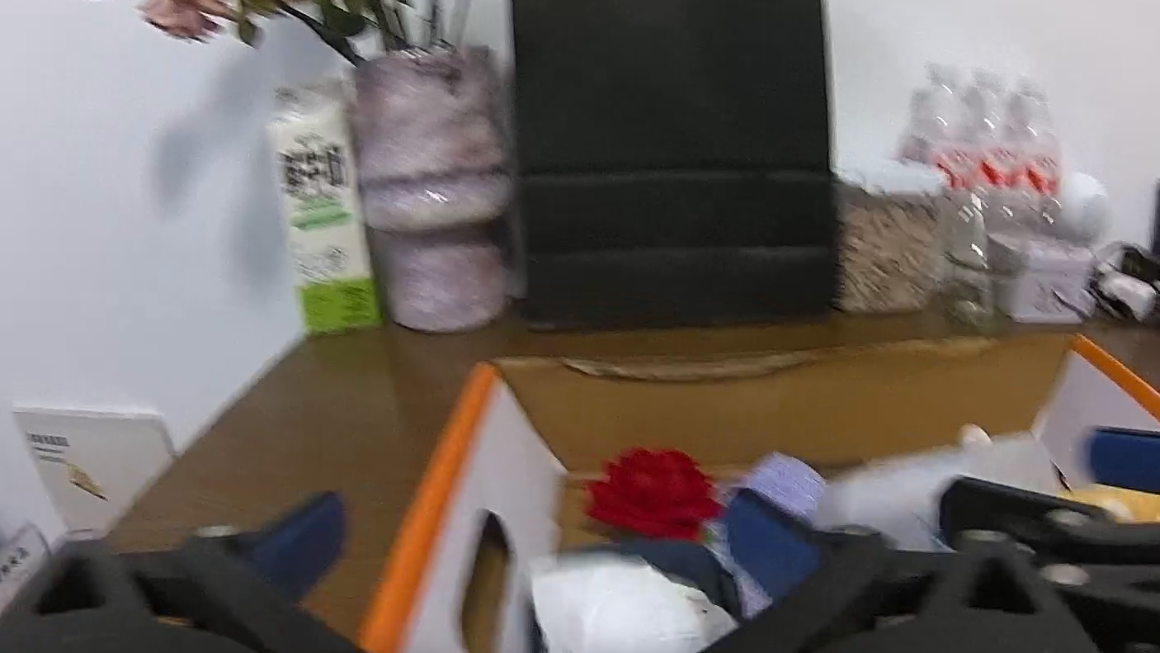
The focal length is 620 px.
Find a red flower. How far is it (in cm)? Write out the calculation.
Location: (653, 492)
Edge pixels: (587, 489), (713, 496)
Span in the image = sqrt((713 - 587)**2 + (496 - 489)**2) = 126 px
Actual span ~ 5.7 cm
Depth = focal length * actual span / span in the image = 620 * 5.7 / 126 = 28.0 cm
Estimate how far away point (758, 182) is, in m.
0.460
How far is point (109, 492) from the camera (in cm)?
86.7
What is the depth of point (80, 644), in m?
0.052
